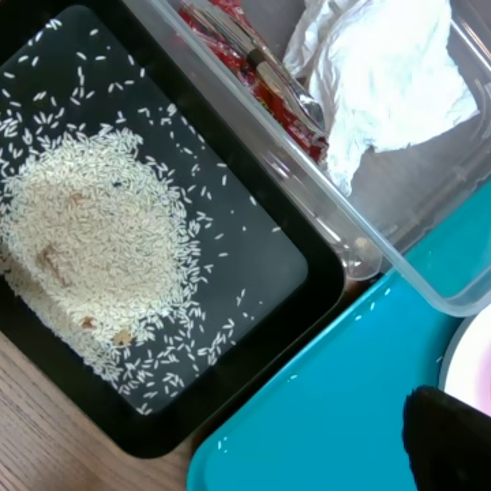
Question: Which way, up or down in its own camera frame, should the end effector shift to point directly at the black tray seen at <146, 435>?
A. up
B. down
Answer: B

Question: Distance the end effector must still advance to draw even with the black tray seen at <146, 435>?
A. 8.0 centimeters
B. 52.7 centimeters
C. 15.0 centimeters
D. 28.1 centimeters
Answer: C

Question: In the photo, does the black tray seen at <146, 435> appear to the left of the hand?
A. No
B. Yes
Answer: B

